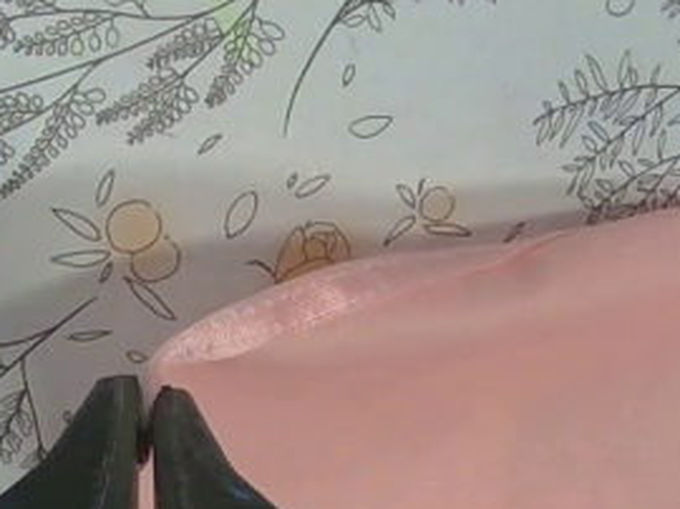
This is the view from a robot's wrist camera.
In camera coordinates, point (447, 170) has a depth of 20.9 cm.
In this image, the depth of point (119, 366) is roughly 18.9 cm.
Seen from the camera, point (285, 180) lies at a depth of 19.3 cm.
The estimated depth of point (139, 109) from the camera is 17.7 cm.
